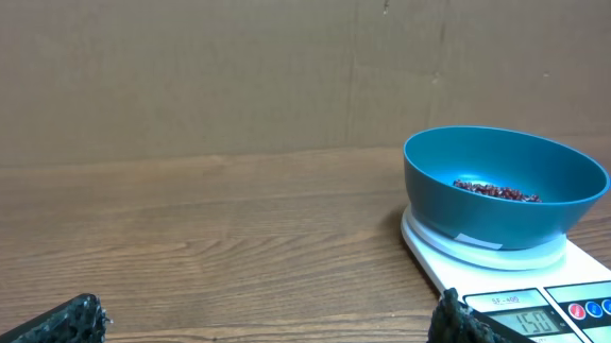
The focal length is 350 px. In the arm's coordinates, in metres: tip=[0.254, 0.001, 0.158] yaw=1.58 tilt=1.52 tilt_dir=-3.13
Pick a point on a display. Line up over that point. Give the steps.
Display: pixel (533, 321)
Where the gripper would land: below the image
Error right in the image: about 0.202 m
Error up in the image: about 0.119 m
Image right, in the arm's axes = (cos(yaw), sin(yaw)) = (cos(1.58), sin(1.58)) = (-0.009, 1.000)
Image up, in the arm's axes = (-sin(yaw), cos(yaw)) = (-1.000, -0.009)
Move = error right * image right + error up * image up = 0.202 * (-0.009, 1.000) + 0.119 * (-1.000, -0.009) = (-0.121, 0.201) m
New position = tip + move = (0.254, 0.001) + (-0.121, 0.201) = (0.133, 0.202) m
Distance to move = sqrt((-0.121)^2 + 0.201^2) = 0.235 m
Lined up already (within 0.02 m)? 0.235 >= 0.02, so no
